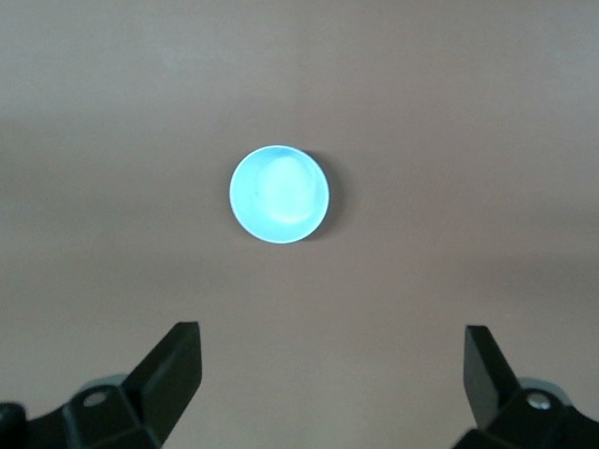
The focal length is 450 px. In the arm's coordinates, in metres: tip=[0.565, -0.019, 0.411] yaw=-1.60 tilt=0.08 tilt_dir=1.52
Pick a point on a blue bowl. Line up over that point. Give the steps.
Blue bowl: at (279, 190)
Spot straight below the gripper: (378, 182)
Offset right in the image ≈ -0.128 m
Offset up in the image ≈ -0.010 m
Image right, in the arm's axes = (cos(yaw), sin(yaw)) = (cos(-1.60), sin(-1.60)) = (-0.029, -1.000)
Image up, in the arm's axes = (-sin(yaw), cos(yaw)) = (1.000, -0.029)
Move = offset right × image right + offset up × image up = -0.128 × (-0.029, -1.000) + (-0.010) × (1.000, -0.029) = (-0.006, 0.128) m
New position = tip + move = (0.565, -0.019) + (-0.006, 0.128) = (0.559, 0.109) m
Distance to move = √((-0.006)² + 0.128²) = 0.128 m
Lined up already (within 0.02 m)? 0.128 ≥ 0.02, so no
